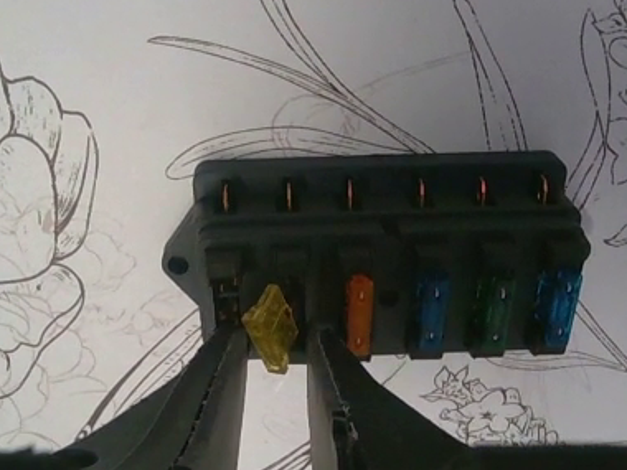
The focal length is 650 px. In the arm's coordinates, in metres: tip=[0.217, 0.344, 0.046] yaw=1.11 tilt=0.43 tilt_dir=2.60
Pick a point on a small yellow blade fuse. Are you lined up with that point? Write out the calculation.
Small yellow blade fuse: pixel (271, 329)
Spot straight below the gripper: (261, 341)
Error right in the picture ≈ 0.003 m
Error up in the picture ≈ 0.004 m
Picture right, in the arm's axes = (cos(yaw), sin(yaw)) = (cos(1.11), sin(1.11)) = (0.445, 0.896)
Picture up, in the arm's axes = (-sin(yaw), cos(yaw)) = (-0.896, 0.445)
Move = error right × picture right + error up × picture up = 0.003 × (0.445, 0.896) + 0.004 × (-0.896, 0.445) = (-0.002, 0.004) m
Target = tip + move = (0.217, 0.344) + (-0.002, 0.004) = (0.215, 0.348) m
Distance to move = √((-0.002)² + 0.004²) = 0.004 m
Lined up (within 0.02 m)? 0.004 < 0.02, so yes
